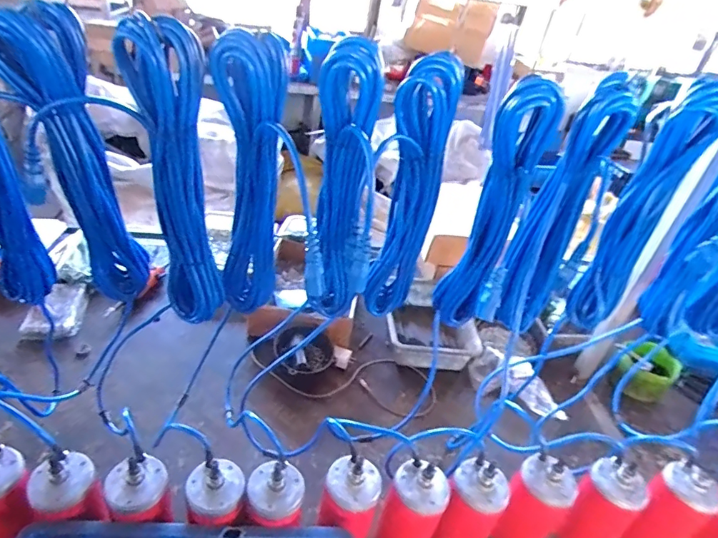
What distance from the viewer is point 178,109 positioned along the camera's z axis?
0.454 meters

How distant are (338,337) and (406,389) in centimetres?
18.0

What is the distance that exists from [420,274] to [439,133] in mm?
727

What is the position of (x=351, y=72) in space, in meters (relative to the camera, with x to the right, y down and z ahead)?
(-0.008, -0.187, 0.442)

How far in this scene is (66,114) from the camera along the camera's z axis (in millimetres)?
442

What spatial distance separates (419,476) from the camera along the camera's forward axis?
635 mm

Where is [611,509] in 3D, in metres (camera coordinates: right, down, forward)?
(0.374, 0.358, 0.718)

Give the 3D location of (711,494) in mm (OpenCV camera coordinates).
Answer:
(495, 319, 689)

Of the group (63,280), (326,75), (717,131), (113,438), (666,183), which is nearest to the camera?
(326,75)

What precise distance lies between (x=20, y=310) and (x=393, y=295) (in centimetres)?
78.5

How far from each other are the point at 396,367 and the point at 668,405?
61.5cm

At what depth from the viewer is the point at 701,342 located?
115.8cm

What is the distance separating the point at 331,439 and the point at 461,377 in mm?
352

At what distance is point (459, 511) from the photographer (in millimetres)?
688

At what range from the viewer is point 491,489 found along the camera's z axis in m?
0.640

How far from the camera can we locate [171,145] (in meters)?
0.470

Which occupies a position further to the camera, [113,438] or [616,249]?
[113,438]

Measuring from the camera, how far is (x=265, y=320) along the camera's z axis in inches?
39.73

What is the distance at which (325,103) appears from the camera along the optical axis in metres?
0.461

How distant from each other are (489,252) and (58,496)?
1.989 feet

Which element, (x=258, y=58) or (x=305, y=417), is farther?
(x=305, y=417)

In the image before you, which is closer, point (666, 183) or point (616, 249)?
point (666, 183)

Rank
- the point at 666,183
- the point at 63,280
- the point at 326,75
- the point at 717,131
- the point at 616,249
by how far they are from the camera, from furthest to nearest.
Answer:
the point at 63,280 > the point at 616,249 > the point at 666,183 > the point at 717,131 > the point at 326,75
